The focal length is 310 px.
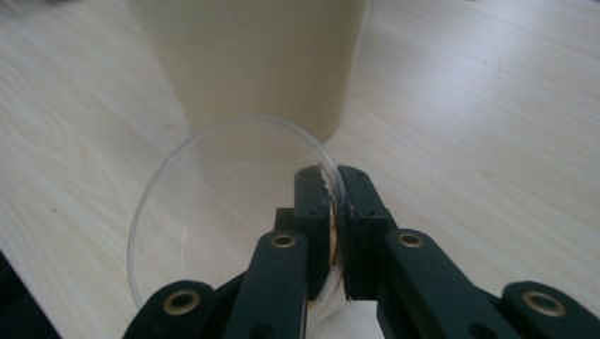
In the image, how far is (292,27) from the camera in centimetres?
14.0

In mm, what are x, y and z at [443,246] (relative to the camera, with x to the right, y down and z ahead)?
(92, 49, 195)

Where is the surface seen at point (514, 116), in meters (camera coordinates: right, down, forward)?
(0.183, -0.045, 0.260)

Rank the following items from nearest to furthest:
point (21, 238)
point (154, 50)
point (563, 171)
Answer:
point (154, 50), point (21, 238), point (563, 171)

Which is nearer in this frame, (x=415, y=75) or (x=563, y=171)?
(x=563, y=171)

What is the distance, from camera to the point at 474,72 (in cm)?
29.1

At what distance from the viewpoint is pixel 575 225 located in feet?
0.674

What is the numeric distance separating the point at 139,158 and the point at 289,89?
0.430 ft

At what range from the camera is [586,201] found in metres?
0.216

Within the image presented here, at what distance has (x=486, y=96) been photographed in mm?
272

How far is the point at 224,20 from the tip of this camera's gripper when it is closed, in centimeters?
8.6

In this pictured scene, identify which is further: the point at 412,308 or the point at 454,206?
the point at 454,206

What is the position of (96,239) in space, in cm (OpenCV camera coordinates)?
(-12.8, 4.5, 19.3)

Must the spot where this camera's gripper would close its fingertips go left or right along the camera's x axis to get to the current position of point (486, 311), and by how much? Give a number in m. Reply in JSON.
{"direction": "right", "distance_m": 0.021}

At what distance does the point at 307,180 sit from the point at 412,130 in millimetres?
180

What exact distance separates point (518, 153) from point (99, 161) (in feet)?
1.045

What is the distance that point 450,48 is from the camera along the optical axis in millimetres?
311

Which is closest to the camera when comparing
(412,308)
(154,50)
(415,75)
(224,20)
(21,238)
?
(412,308)

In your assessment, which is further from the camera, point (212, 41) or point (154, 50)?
point (154, 50)

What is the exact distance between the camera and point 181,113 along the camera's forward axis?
0.253m

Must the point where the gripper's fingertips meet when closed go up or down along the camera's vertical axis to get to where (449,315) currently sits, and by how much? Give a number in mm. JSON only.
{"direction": "down", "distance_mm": 17}

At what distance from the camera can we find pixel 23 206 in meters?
0.204

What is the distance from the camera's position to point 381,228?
0.251ft

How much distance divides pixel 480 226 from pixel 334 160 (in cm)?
10.8

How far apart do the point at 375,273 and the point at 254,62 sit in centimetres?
11.8

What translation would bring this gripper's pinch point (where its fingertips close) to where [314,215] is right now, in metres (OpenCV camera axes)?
(-0.005, 0.005, -0.033)

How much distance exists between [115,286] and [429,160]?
0.740 feet
